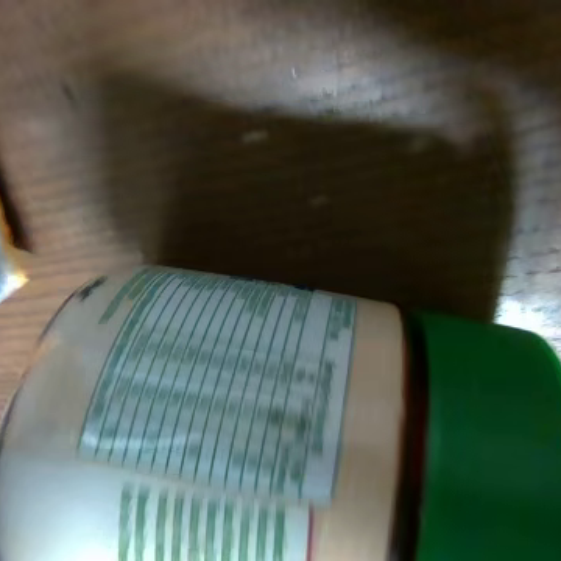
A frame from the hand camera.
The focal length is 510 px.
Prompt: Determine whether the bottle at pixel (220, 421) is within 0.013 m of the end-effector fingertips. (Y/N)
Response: N

